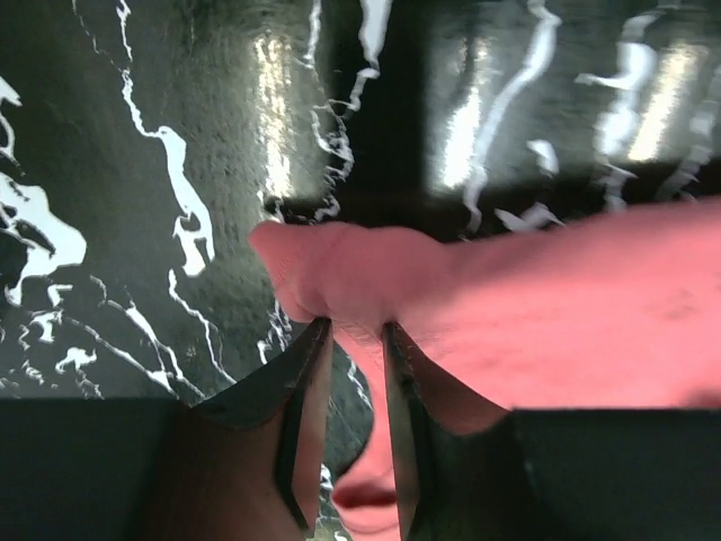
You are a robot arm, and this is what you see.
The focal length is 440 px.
Along the depth axis, the point at x=92, y=391 lies beyond the point at x=124, y=132 by 0.067 metres.
Along the depth axis, the point at x=112, y=360 lies beyond the point at x=188, y=259 by 0.031 metres.
Along the depth axis, the point at x=633, y=372 lies beyond the point at x=434, y=149 by 0.033 metres.
The 3D distance between the point at x=633, y=372 and the point at x=188, y=259 comes to 0.165 metres.
From the viewpoint of this photo, the point at x=118, y=161 is 0.132 metres away.
Straight-line distance, the point at x=124, y=132 to the point at x=112, y=360: 0.102 metres.
